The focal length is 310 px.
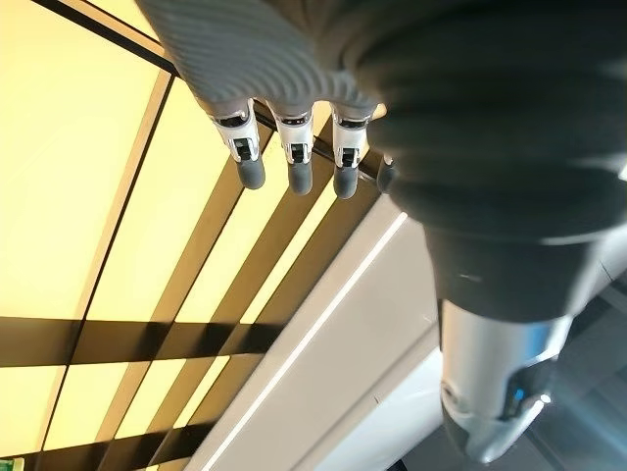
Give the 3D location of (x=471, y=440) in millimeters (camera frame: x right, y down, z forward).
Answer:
(43, 52, 86)

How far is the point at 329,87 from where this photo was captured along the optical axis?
0.09 meters

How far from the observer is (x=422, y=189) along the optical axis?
0.07 meters

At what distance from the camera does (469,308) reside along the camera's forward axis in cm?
6.9

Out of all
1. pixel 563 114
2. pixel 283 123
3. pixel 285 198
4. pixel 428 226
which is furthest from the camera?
pixel 285 198

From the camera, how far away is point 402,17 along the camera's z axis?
51 millimetres

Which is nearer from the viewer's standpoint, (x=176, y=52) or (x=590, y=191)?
(x=590, y=191)

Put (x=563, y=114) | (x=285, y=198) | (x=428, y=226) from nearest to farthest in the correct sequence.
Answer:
1. (x=563, y=114)
2. (x=428, y=226)
3. (x=285, y=198)

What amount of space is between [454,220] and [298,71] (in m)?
0.06

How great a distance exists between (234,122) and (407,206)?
0.08 m

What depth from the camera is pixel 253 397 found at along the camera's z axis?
1131mm

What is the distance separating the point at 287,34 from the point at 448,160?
0.150ft

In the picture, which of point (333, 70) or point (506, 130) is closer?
point (506, 130)

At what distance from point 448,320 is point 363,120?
94 millimetres

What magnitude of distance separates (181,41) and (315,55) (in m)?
0.03

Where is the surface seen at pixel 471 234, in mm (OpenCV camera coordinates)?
(30, -4, 61)

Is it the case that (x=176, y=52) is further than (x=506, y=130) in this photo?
Yes

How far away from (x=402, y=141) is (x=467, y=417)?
0.07 m

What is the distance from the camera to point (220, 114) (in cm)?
10.7

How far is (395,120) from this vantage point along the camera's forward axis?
63mm

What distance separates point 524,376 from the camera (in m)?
0.07

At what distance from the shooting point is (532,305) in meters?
0.06

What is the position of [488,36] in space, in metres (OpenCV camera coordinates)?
(0.026, -0.033, 0.047)
